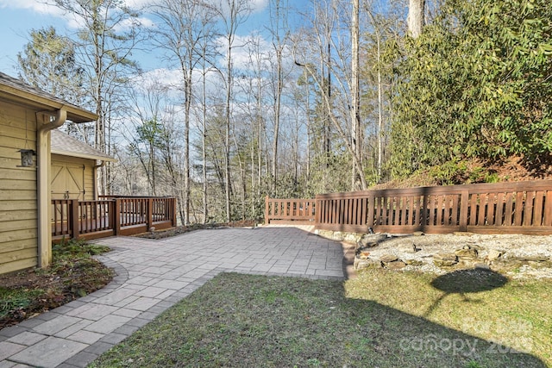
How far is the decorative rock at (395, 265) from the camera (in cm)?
332.5
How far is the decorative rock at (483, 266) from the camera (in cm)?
297.1
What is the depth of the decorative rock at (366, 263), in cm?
351.2
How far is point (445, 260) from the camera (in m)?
3.11
